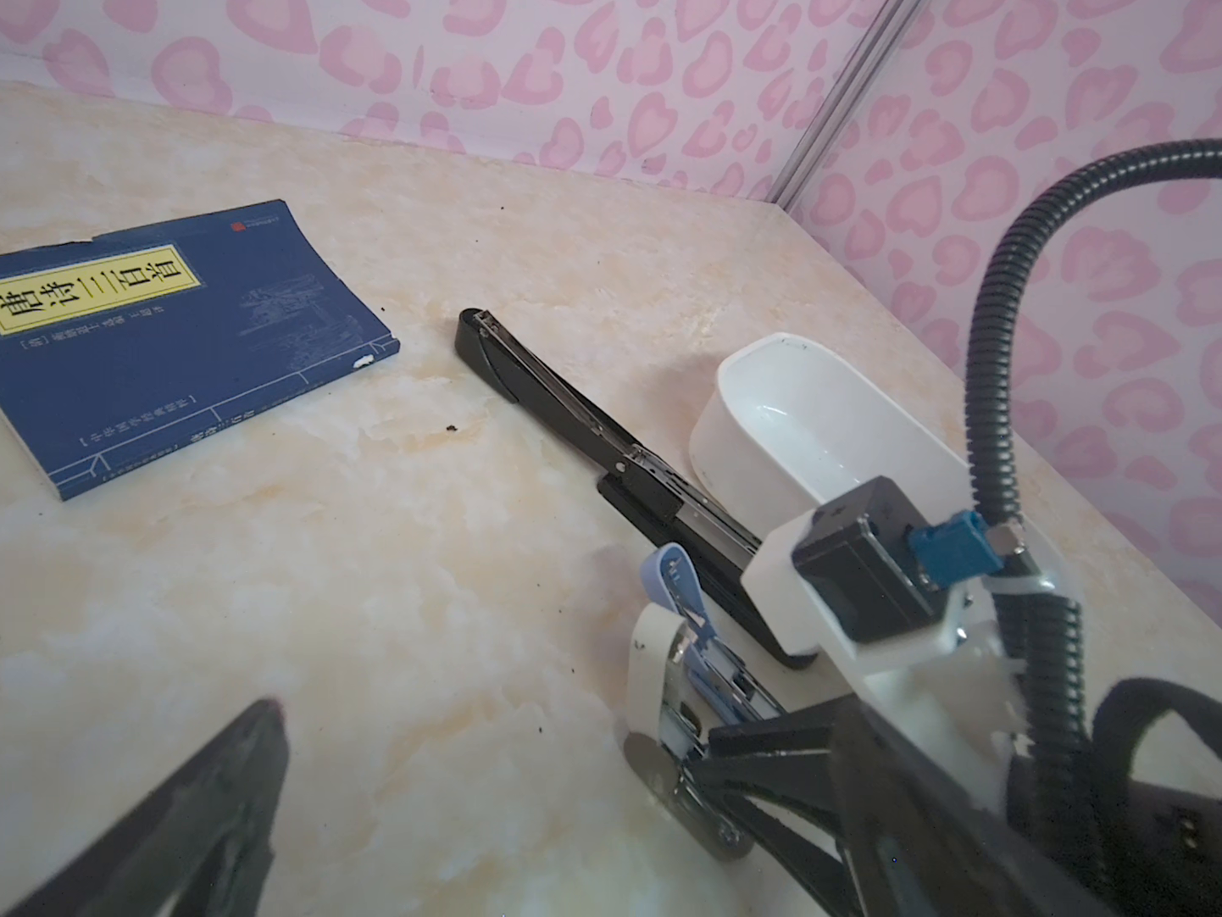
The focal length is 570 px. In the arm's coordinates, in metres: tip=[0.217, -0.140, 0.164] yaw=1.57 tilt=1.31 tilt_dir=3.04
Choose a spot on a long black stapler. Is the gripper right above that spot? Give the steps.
Long black stapler: pixel (651, 495)
Going straight down, the gripper lands at: (384, 908)
Offset right in the picture ≈ 0.118 m
Offset up in the picture ≈ 0.182 m
Picture right, in the arm's axes = (cos(yaw), sin(yaw)) = (cos(1.57), sin(1.57)) = (0.001, 1.000)
Picture up, in the arm's axes = (-sin(yaw), cos(yaw)) = (-1.000, 0.001)
Move = offset right × picture right + offset up × picture up = 0.118 × (0.001, 1.000) + 0.182 × (-1.000, 0.001) = (-0.182, 0.118) m
Target = tip + move = (0.217, -0.140) + (-0.182, 0.118) = (0.035, -0.022) m
Distance to move = √((-0.182)² + 0.118²) = 0.217 m
Lined up (within 0.02 m)? 0.217 ≥ 0.02, so no
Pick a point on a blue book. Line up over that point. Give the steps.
Blue book: pixel (136, 339)
Going straight down, the gripper lands at: (384, 908)
Offset right in the picture ≈ -0.169 m
Offset up in the picture ≈ 0.205 m
Picture right, in the arm's axes = (cos(yaw), sin(yaw)) = (cos(1.57), sin(1.57)) = (0.001, 1.000)
Picture up, in the arm's axes = (-sin(yaw), cos(yaw)) = (-1.000, 0.001)
Move = offset right × picture right + offset up × picture up = -0.169 × (0.001, 1.000) + 0.205 × (-1.000, 0.001) = (-0.205, -0.169) m
Target = tip + move = (0.217, -0.140) + (-0.205, -0.169) = (0.012, -0.309) m
Distance to move = √((-0.205)² + (-0.169)²) = 0.266 m
Lined up to begin with (within 0.02 m)? 0.266 ≥ 0.02, so no
